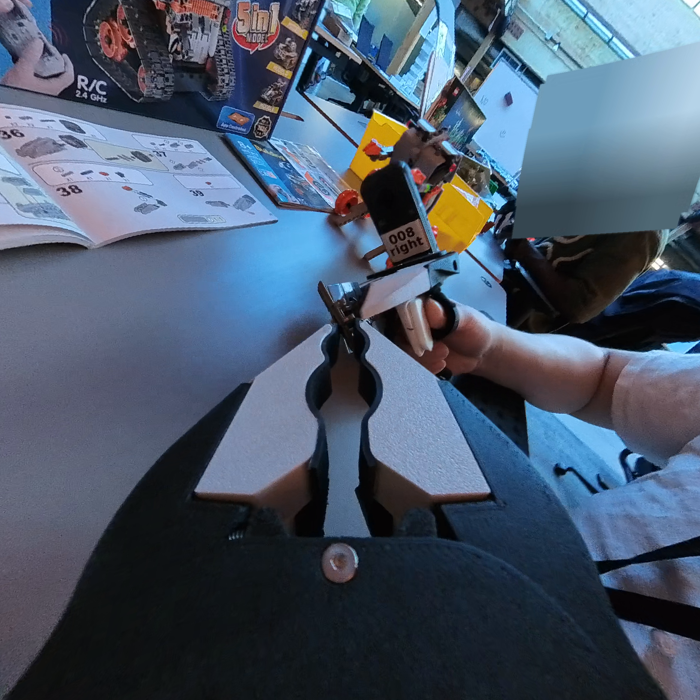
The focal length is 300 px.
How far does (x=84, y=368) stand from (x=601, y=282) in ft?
3.40

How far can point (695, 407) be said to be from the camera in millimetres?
286

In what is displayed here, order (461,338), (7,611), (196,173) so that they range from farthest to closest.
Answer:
(196,173)
(461,338)
(7,611)

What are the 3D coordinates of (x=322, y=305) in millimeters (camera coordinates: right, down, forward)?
(-25, -43, 289)

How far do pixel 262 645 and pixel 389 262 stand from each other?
404mm

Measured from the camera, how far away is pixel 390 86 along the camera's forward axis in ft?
11.86

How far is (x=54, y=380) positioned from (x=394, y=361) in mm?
154

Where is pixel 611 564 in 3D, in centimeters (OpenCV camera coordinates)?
(19.4, 15.9, 22.2)

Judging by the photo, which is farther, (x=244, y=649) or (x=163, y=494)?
(x=163, y=494)

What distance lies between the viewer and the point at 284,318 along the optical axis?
24.9 cm

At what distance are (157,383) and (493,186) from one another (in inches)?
73.33

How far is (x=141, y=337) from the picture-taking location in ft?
0.56

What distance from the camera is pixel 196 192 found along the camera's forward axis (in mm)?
278

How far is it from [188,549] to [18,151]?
28.0 cm

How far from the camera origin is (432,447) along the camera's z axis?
7.4cm

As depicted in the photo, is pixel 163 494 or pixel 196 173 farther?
pixel 196 173

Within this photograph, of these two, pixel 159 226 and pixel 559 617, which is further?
pixel 159 226

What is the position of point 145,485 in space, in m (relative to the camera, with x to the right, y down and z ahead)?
(-0.045, 0.030, 0.066)

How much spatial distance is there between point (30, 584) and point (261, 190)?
0.37 metres

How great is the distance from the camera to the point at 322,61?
9.378 feet

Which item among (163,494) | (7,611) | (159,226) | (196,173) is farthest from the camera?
(196,173)

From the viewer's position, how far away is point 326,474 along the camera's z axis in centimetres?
17.6

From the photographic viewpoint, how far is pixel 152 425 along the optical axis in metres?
0.15
